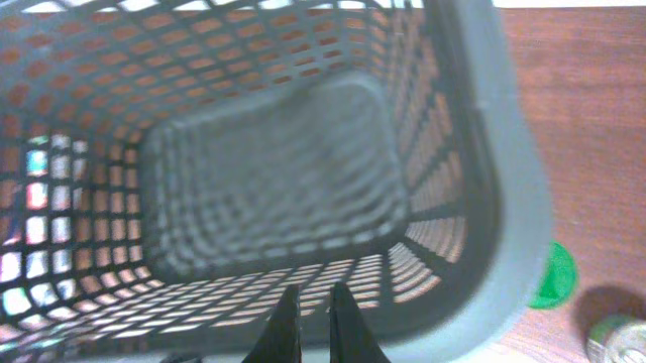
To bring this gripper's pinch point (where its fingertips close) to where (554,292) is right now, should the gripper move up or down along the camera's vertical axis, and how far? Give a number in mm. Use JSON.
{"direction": "down", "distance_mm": 66}

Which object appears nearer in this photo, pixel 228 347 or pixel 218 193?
pixel 228 347

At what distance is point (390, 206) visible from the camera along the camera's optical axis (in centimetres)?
38.7

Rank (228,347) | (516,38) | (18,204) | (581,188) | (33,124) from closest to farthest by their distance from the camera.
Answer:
(228,347), (18,204), (33,124), (581,188), (516,38)

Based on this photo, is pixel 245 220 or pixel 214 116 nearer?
pixel 245 220

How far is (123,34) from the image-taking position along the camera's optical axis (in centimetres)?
31.5

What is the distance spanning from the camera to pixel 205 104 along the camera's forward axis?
1.467 ft

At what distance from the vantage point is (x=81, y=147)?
15.23 inches

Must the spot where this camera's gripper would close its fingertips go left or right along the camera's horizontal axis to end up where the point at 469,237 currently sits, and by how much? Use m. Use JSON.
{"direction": "right", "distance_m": 0.069}

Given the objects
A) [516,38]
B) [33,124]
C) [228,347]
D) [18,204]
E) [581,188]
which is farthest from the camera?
[516,38]

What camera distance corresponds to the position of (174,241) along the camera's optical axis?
44.6cm

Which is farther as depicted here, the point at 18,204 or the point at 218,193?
the point at 218,193

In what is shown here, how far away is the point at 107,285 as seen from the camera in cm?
37.7

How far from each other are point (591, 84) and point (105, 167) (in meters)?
0.605

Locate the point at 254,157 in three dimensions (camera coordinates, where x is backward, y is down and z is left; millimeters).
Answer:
(-439, -30, 87)

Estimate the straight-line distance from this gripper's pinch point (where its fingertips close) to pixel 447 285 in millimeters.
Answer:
77

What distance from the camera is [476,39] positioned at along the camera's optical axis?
0.476 ft

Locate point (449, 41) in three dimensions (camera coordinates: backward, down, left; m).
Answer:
(-0.159, -0.068, -0.063)

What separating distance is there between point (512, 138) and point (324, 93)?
31.9 cm

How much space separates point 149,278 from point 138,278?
0.014 metres

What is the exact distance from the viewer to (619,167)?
0.364 metres

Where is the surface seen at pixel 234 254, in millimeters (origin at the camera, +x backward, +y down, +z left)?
(-422, 96, 110)

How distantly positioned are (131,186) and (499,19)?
1.509 ft

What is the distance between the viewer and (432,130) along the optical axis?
0.217m

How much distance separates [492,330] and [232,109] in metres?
0.414

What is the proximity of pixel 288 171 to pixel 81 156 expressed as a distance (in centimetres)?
24.6

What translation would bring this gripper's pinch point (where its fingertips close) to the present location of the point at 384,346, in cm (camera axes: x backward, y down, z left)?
(-3.9, 3.3, -2.6)
